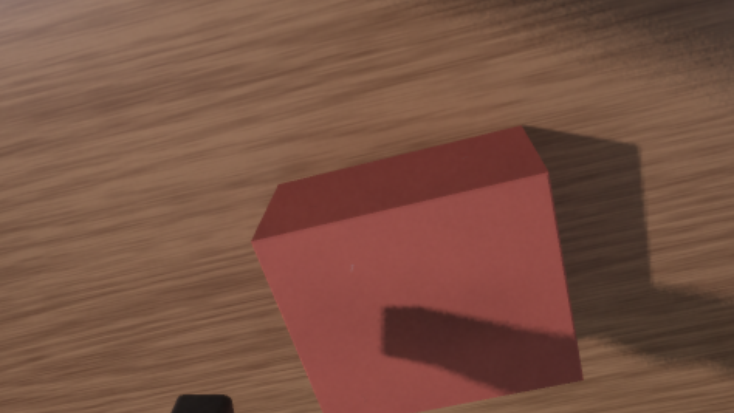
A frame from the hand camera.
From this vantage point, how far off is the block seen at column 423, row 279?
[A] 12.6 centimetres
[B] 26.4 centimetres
[A]
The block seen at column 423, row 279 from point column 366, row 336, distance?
2.0 centimetres.
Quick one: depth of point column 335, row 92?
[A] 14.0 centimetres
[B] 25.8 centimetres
[A]
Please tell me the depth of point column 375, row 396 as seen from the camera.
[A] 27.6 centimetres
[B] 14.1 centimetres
[B]
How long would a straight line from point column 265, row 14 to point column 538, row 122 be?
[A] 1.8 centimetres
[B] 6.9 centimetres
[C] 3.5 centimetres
[B]
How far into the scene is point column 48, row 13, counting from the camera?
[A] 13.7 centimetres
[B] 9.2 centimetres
[A]
